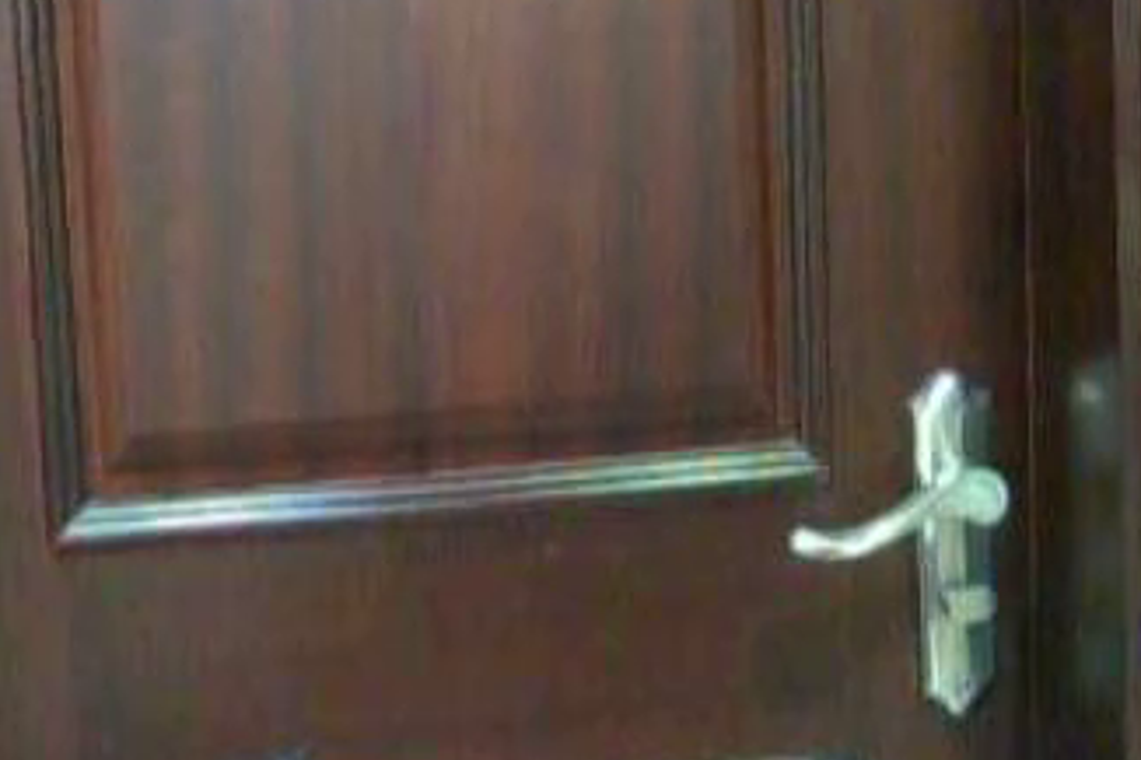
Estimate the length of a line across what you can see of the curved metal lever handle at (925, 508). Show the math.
Real size ≈ 11.6 cm
Opposite edges: (791, 545), (1007, 487)
Size in pixels = √((1007 − 791)² + (545 − 487)²) = 224 px
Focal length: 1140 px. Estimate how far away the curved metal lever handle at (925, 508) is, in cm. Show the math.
Depth = focal length × real size / size in pixels = 1140 × 11.6 / 224 = 59.0 cm
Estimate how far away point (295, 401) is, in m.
0.641
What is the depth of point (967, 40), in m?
0.631
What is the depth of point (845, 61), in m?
0.632
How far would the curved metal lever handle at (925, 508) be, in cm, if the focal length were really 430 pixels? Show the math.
Depth = focal length × real size / size in pixels = 430 × 11.6 / 224 = 22.3 cm
